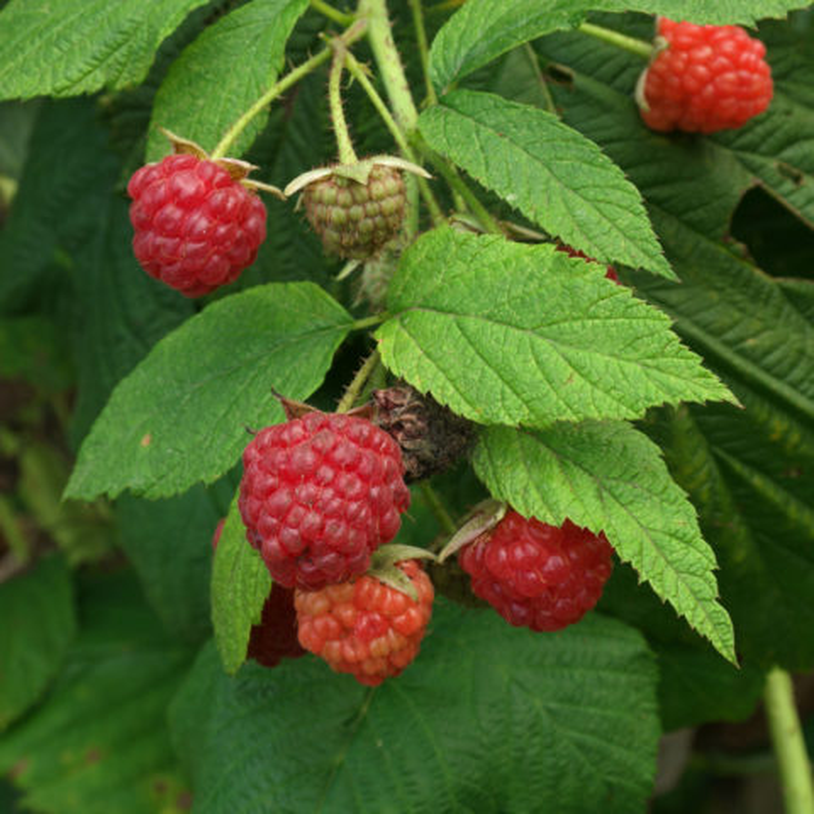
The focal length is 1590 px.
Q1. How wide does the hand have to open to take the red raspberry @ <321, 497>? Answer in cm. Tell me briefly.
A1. That'd be about 1.8 cm.

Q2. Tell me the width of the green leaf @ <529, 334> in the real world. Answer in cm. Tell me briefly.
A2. I'd say 2.0 cm.

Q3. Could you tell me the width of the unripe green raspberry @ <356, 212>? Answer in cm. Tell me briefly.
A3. 1.1 cm, roughly.

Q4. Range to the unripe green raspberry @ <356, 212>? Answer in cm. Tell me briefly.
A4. It's roughly 18.2 cm from the lens.

